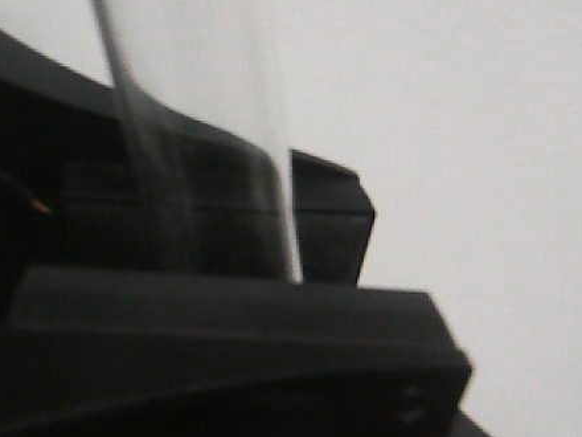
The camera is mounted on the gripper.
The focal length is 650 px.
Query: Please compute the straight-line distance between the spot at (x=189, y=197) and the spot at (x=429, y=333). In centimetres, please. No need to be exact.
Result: About 4 cm
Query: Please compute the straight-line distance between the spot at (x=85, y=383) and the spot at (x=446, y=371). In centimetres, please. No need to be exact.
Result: About 4 cm
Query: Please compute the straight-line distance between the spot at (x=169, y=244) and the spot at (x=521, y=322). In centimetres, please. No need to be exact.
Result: About 62 cm
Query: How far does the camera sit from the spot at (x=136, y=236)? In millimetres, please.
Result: About 102 mm
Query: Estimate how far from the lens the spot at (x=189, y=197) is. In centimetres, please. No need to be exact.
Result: About 10 cm
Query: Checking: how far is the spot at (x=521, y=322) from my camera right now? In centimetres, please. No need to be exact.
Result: About 66 cm
